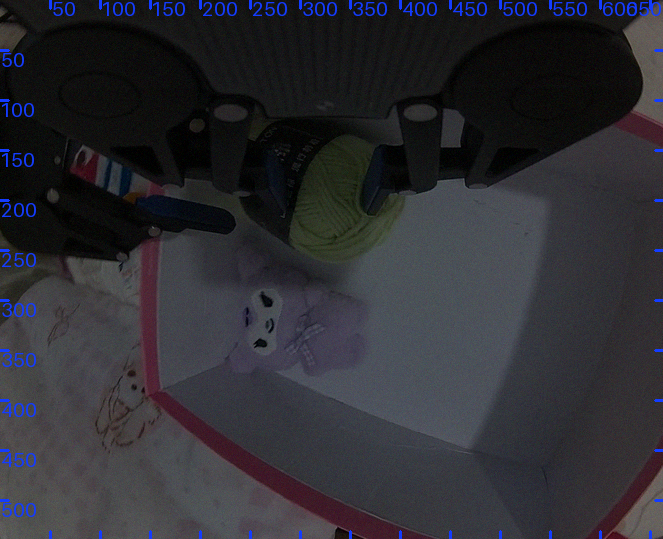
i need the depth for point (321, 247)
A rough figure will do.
Around 0.17 m.
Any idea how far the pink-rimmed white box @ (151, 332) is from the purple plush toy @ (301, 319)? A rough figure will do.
Around 0.10 m.
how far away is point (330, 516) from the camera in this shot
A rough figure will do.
Around 0.12 m.
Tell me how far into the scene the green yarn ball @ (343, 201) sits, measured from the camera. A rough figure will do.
Around 0.16 m.
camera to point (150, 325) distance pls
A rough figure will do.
Around 0.19 m.
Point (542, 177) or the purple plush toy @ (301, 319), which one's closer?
Point (542, 177).
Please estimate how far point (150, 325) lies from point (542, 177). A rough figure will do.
Around 0.26 m.
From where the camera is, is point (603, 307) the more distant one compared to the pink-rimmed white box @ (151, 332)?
Nope.
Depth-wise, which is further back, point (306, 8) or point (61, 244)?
Point (61, 244).
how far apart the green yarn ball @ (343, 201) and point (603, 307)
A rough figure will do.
Around 0.17 m.
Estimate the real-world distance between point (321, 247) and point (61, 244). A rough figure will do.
Around 0.15 m.
